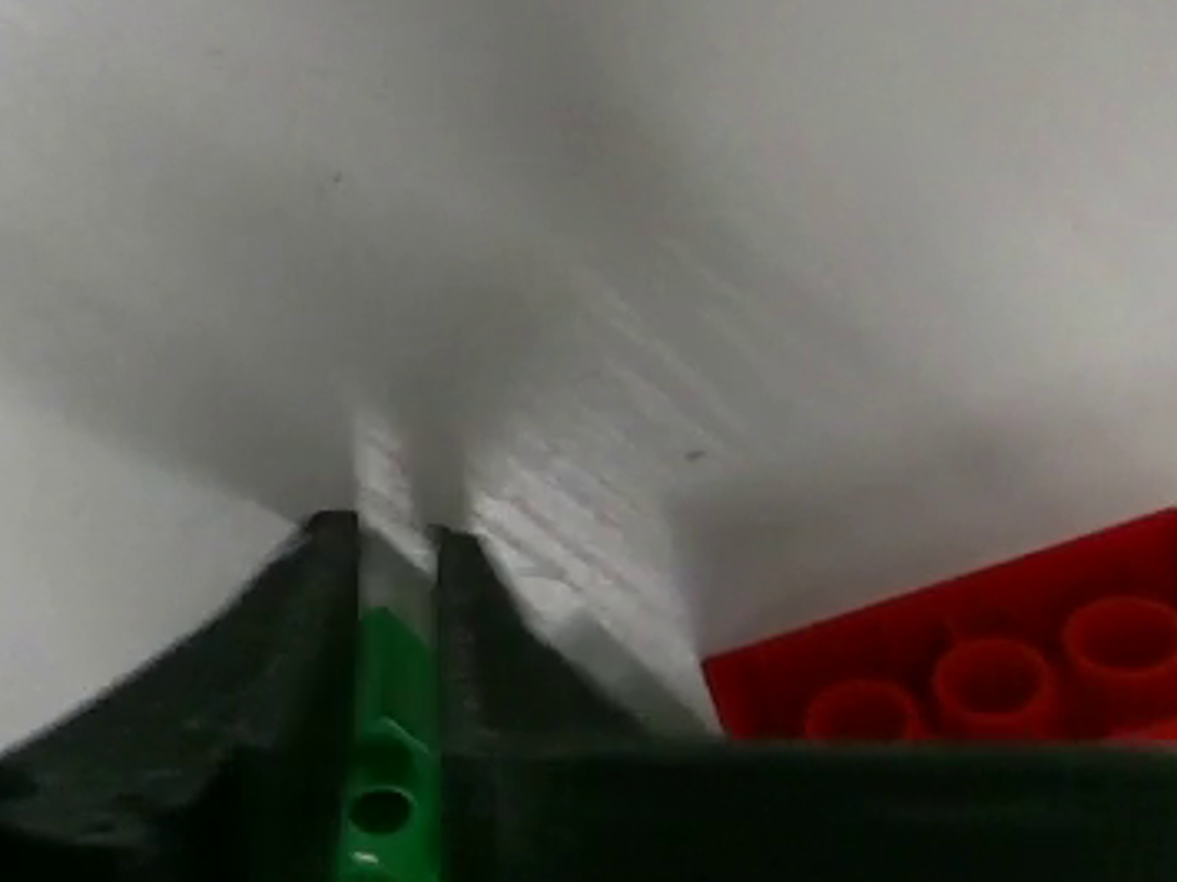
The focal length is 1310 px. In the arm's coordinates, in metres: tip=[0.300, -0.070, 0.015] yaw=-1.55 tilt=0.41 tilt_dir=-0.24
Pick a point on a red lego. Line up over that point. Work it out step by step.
Red lego: at (1122, 634)
Where the gripper would land: (384, 522)
Gap right in the picture ≈ 0.084 m
Gap up in the picture ≈ -0.009 m
Picture right, in the arm's axes = (cos(yaw), sin(yaw)) = (cos(-1.55), sin(-1.55)) = (0.021, -1.000)
Picture up, in the arm's axes = (-sin(yaw), cos(yaw)) = (1.000, 0.021)
Move = gap right × picture right + gap up × picture up = 0.084 × (0.021, -1.000) + (-0.009) × (1.000, 0.021) = (-0.007, -0.084) m
Target = tip + move = (0.300, -0.070) + (-0.007, -0.084) = (0.293, -0.154) m
Length of the move = √((-0.007)² + (-0.084)²) = 0.084 m
Lined up before moving (within 0.02 m)? 0.084 ≥ 0.02, so no
